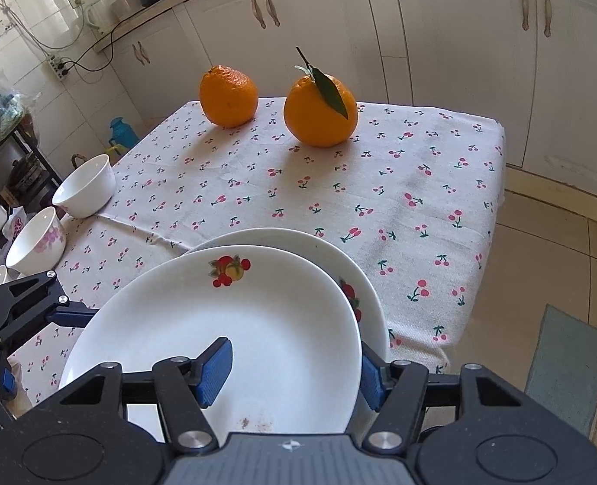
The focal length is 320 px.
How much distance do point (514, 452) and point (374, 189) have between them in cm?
25.9

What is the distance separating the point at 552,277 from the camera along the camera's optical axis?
2.273 ft

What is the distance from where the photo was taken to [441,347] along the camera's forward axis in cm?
17.9

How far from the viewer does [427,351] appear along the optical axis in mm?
179

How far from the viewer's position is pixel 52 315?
0.17m

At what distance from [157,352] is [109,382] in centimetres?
10.8

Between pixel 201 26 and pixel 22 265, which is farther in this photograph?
pixel 201 26

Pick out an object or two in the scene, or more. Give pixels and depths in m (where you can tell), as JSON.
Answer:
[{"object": "cherry-print cloth", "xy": [409, 200], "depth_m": 0.264}, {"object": "plain white bowl", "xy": [83, 187]}, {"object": "small worktop", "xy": [453, 157], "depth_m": 0.289}]

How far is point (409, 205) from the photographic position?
0.855ft

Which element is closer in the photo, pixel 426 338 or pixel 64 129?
pixel 426 338

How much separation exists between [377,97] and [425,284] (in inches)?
37.01

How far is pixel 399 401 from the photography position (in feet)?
0.23

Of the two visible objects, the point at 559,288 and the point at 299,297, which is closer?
the point at 299,297

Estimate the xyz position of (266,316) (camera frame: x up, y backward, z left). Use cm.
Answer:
(-4.0, -17.3, 1.7)

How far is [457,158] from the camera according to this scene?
286 millimetres

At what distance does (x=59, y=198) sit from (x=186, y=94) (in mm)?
1279

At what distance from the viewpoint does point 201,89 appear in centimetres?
40.3

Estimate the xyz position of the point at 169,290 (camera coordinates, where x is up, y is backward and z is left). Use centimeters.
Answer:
(-2.9, -19.1, 8.1)
